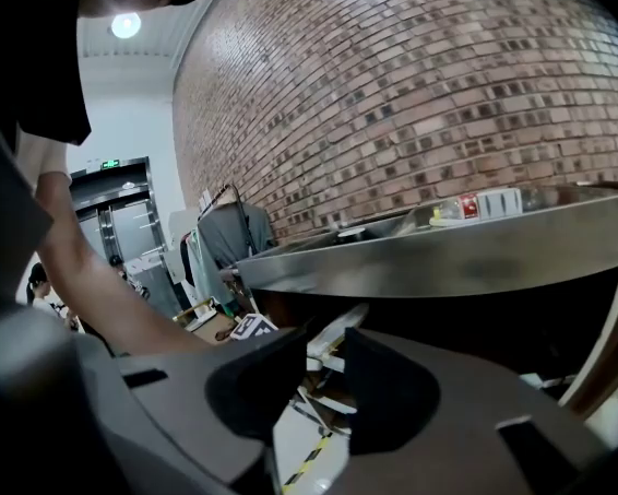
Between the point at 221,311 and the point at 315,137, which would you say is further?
the point at 221,311

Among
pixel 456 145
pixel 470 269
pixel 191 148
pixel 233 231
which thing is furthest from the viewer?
pixel 191 148

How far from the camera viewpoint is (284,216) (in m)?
1.030

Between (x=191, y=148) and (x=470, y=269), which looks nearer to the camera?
(x=470, y=269)

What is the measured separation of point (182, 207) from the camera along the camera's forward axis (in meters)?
2.799

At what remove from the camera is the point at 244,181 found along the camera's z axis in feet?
3.975

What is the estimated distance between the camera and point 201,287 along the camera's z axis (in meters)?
1.316

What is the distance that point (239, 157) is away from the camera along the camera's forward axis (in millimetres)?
1166

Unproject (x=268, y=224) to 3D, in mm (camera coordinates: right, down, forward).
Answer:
(-285, -158, 1133)

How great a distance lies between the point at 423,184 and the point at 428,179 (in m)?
0.026

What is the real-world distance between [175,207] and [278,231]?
2941 millimetres

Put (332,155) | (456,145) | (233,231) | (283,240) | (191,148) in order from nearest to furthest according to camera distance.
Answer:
(456,145) < (332,155) < (233,231) < (283,240) < (191,148)

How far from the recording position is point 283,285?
0.335m

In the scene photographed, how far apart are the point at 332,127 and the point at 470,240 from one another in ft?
2.491

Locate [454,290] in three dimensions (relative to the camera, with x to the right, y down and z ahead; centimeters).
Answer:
(15.9, 4.9, 14.0)

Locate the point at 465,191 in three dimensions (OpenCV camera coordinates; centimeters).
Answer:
(54.7, -19.7, 41.6)

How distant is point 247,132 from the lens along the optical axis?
3.353ft

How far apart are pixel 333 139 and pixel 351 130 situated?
3.64 inches

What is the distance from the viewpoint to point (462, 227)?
0.399ft

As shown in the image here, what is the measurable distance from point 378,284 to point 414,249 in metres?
0.066

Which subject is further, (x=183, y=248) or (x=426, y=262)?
(x=183, y=248)

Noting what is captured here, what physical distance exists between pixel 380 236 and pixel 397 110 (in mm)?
518

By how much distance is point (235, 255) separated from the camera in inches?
38.26
